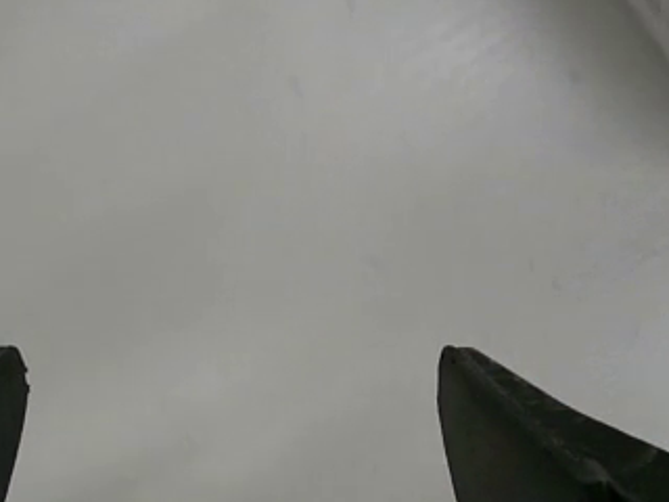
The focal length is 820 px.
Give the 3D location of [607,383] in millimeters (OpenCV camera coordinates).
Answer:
(90, 45, 281)

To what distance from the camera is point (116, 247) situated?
0.30 meters

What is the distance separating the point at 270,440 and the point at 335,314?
52mm

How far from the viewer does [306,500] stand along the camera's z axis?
293 millimetres

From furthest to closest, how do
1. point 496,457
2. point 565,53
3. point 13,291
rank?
point 13,291, point 565,53, point 496,457

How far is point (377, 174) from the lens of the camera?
0.29m

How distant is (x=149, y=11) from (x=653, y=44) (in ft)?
0.56

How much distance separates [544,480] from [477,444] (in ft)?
0.10

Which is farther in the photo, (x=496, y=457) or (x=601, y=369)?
(x=601, y=369)

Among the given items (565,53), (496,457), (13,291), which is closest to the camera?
(496,457)

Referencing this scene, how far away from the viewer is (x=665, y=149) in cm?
27.6

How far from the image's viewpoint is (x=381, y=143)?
0.28 meters

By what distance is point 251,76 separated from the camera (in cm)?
28.9

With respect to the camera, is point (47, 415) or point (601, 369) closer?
point (601, 369)

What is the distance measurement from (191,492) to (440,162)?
0.490 feet

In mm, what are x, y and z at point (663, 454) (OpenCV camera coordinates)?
(37, 23, 96)

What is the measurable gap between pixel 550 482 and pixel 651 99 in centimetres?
21.2

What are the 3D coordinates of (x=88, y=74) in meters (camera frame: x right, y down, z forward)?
(-0.090, -0.065, 0.294)

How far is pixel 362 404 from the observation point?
28.9cm

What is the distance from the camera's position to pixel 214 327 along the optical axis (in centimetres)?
29.4

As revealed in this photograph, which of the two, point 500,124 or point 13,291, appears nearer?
point 500,124

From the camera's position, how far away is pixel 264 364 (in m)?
0.29

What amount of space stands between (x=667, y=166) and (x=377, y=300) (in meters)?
0.10
